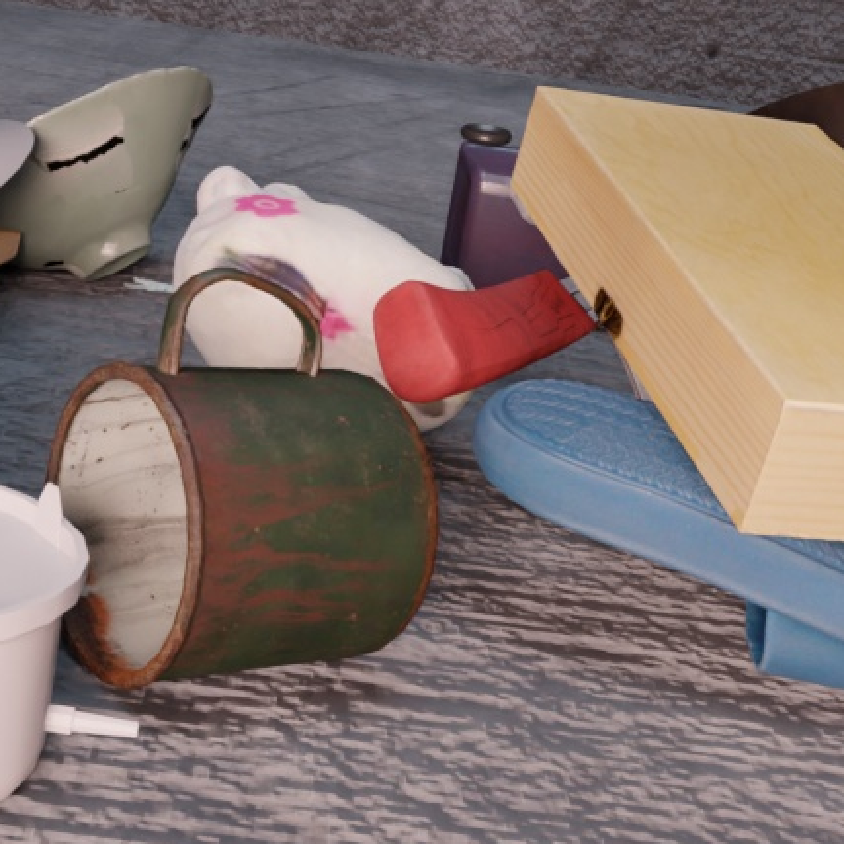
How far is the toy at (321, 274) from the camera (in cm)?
75.4
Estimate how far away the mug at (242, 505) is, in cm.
48.9
